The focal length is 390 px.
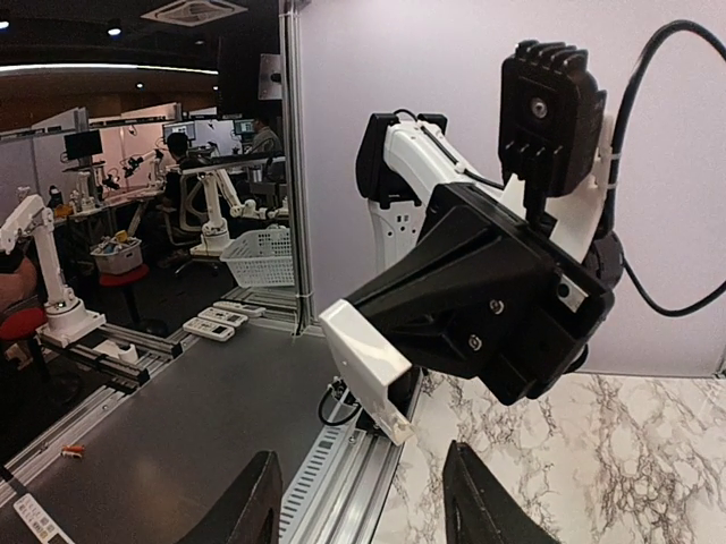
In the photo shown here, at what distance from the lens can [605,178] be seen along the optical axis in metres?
0.134

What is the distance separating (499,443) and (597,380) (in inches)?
10.91

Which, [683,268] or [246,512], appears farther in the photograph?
[683,268]

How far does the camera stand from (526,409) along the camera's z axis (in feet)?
1.928

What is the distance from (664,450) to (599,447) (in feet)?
0.397

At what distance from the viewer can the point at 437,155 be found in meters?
0.363

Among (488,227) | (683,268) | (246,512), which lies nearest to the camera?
(246,512)

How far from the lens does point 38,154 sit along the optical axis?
8.112ft

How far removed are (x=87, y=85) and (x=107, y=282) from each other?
10.166ft

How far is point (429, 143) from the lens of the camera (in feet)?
1.253

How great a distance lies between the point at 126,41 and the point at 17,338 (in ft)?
12.333

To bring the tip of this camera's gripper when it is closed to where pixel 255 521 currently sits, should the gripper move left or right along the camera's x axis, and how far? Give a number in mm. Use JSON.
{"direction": "left", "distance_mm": 25}

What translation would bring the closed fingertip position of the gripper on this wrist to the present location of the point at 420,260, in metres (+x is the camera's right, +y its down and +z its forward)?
(0.023, -0.055, 0.052)

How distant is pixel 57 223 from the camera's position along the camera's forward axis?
94.86 inches

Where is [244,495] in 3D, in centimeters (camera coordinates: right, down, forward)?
(-2.2, 4.6, 6.9)

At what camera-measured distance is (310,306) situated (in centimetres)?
88.6

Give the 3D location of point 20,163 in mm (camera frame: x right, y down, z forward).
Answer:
(-2758, -875, 2337)

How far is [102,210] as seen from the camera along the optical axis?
2670mm

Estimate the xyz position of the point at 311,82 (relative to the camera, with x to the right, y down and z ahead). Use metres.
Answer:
(-0.085, -0.371, 0.714)

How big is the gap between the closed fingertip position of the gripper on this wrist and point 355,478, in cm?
45.0

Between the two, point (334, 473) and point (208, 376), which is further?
point (208, 376)

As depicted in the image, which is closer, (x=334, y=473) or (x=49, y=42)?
(x=334, y=473)

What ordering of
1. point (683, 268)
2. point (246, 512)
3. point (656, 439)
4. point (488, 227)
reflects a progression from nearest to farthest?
point (246, 512) < point (488, 227) < point (656, 439) < point (683, 268)

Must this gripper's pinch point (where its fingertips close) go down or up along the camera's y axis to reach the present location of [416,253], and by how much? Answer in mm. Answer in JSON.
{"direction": "up", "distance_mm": 57}

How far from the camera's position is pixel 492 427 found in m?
0.557

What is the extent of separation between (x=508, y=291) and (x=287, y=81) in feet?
2.345

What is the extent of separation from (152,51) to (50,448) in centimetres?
457.4
